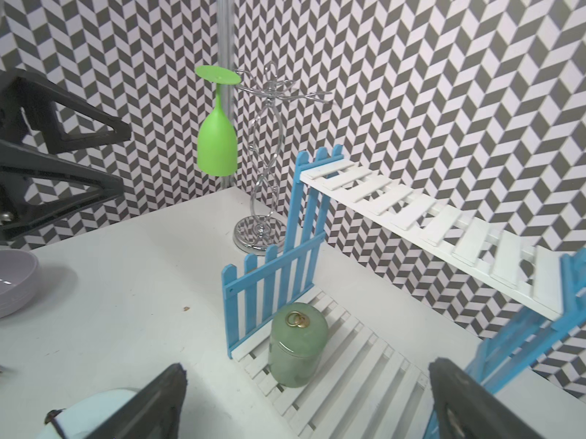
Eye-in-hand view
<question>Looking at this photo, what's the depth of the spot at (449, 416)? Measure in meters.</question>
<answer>Around 0.077 m.</answer>
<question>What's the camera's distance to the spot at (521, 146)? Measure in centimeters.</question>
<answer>Around 37.8 cm.</answer>
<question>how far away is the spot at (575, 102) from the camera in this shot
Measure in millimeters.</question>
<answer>Around 333 mm.</answer>
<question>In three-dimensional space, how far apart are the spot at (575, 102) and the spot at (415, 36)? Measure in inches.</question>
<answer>Around 9.3 in.</answer>
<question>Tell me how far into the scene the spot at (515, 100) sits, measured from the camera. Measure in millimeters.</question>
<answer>Around 368 mm.</answer>
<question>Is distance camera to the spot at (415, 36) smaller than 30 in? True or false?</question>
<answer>True.</answer>
